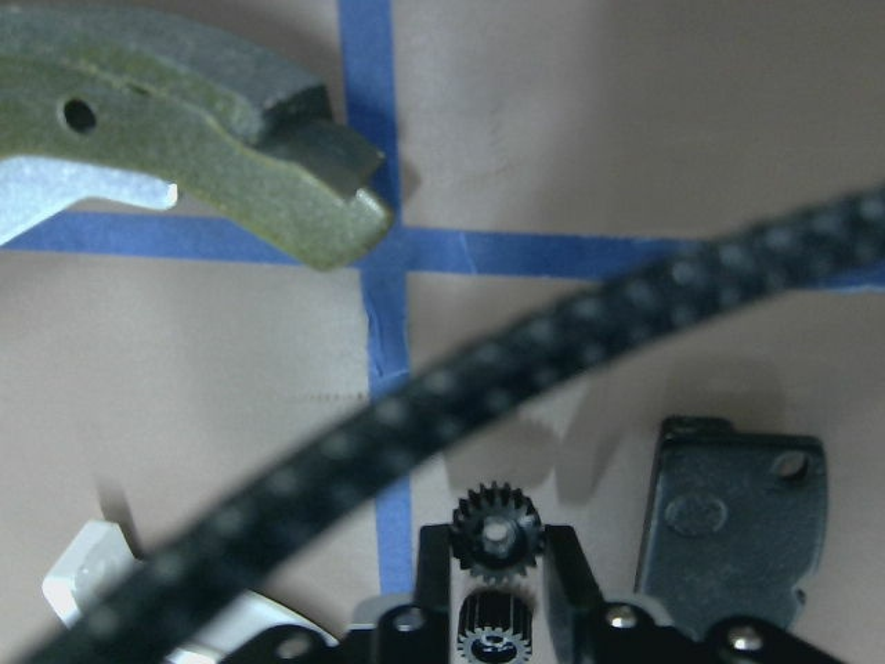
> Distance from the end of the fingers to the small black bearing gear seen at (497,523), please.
Around 1.7 centimetres
